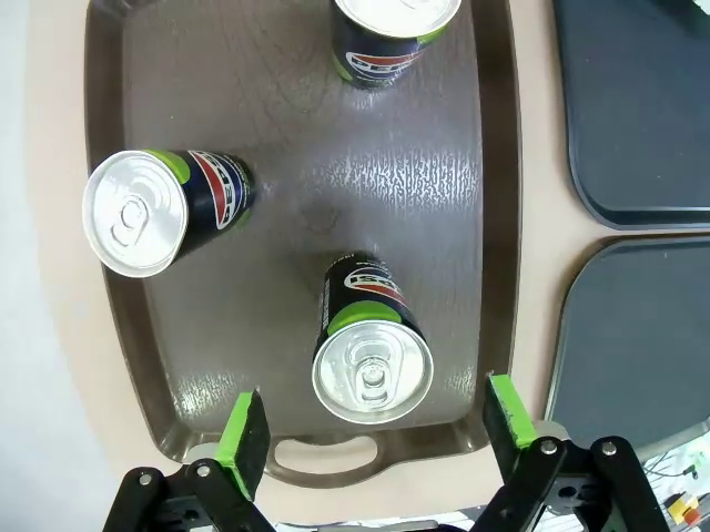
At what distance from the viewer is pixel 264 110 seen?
0.800ft

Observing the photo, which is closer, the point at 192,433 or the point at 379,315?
the point at 379,315

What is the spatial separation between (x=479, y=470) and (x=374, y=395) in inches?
9.86

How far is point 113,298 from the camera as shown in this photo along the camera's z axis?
252mm

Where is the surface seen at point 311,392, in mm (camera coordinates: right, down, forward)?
(-34, 95, 304)

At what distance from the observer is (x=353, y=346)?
16.2 cm

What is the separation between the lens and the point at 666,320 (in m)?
0.309

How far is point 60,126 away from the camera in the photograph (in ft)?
0.776

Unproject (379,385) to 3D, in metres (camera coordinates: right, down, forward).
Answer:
(0.011, 0.049, 0.168)

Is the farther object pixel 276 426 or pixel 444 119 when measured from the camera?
pixel 276 426

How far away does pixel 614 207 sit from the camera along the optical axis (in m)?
0.274

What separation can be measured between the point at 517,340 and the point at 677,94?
0.880 ft

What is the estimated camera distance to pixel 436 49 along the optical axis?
9.32 inches

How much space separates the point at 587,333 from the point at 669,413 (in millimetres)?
208

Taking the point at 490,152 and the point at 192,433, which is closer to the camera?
the point at 490,152

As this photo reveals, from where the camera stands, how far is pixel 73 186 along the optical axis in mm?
251

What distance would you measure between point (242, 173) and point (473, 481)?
345 mm

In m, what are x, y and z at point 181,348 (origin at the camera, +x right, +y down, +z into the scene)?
(-0.135, 0.060, 0.289)

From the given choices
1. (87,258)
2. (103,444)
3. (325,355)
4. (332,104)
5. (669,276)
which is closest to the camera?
(325,355)

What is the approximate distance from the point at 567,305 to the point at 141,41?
0.380 m

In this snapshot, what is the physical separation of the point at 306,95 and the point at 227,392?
230 mm

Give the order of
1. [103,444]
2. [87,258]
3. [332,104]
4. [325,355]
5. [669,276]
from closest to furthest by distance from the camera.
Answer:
1. [325,355]
2. [332,104]
3. [87,258]
4. [669,276]
5. [103,444]

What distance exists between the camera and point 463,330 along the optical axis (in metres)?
0.294
